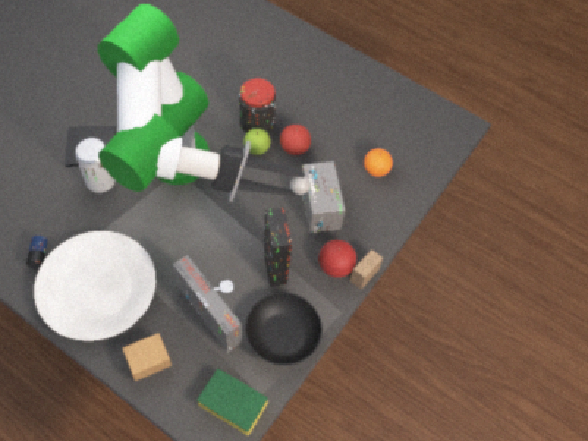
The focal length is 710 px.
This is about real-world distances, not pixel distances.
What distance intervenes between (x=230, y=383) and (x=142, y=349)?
0.589 feet

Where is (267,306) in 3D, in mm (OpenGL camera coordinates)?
(-53, -174, -1423)

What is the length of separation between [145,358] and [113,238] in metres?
0.28

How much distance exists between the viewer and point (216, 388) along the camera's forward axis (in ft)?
4.33

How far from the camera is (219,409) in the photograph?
4.268ft

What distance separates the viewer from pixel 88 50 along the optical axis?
176.1 centimetres

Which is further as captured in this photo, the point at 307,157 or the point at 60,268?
the point at 307,157

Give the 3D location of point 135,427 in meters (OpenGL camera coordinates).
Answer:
(-0.457, -0.597, -2.037)

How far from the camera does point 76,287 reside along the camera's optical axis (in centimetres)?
143.4

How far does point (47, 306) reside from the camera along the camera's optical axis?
1.40m

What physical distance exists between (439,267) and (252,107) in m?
1.05

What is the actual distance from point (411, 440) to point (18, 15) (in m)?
1.59

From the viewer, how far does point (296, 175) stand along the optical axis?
1379 mm

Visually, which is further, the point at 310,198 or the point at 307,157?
the point at 307,157

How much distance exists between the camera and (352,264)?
1444mm

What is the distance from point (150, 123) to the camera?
50.64 inches

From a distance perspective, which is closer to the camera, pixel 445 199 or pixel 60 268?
pixel 60 268
